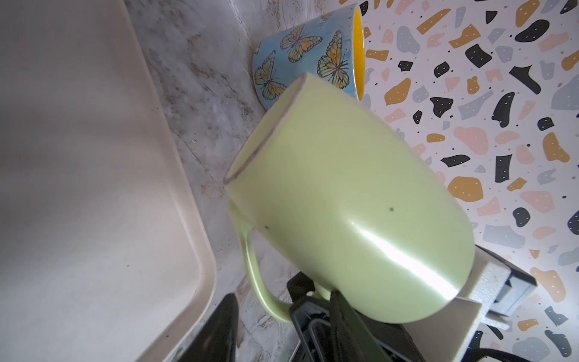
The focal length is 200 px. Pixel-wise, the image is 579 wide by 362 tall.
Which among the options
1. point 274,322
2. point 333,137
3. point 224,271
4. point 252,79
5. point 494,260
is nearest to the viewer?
point 333,137

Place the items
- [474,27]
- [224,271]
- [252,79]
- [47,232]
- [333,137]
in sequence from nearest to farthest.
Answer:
[333,137] < [47,232] < [224,271] < [252,79] < [474,27]

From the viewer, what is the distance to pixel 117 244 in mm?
123

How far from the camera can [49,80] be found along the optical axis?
0.096m

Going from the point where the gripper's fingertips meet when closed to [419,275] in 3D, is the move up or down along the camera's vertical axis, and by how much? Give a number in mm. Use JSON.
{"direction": "up", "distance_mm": 20}

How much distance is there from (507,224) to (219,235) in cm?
58.7

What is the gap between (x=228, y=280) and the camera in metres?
0.212

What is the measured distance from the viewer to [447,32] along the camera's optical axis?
41.1cm

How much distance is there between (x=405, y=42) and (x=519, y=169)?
33.6cm

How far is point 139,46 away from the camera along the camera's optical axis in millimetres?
130

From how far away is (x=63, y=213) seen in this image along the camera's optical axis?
0.102 m

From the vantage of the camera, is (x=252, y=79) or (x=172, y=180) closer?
(x=172, y=180)

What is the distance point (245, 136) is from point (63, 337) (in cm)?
18.7

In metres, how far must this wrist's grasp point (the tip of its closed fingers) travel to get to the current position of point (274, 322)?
0.244

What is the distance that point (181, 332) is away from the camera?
0.163 m

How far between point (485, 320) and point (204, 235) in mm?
201

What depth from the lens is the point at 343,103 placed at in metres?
0.067

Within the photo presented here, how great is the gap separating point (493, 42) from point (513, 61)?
0.049 meters

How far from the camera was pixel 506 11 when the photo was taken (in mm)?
374

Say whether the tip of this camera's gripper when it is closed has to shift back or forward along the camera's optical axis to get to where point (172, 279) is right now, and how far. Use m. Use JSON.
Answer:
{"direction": "forward", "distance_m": 0.061}

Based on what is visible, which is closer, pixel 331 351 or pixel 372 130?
pixel 372 130

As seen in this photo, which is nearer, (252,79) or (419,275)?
(419,275)

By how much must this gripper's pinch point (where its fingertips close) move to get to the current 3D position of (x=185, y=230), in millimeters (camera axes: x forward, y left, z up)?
(69, 81, 19)

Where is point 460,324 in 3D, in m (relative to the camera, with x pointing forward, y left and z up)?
(0.124, -0.107, -0.078)

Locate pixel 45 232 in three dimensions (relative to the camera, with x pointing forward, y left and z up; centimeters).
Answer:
(9.7, 11.5, -1.9)

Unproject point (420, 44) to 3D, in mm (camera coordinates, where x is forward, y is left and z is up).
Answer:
(433, -287, 288)

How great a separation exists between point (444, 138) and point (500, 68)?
143 mm
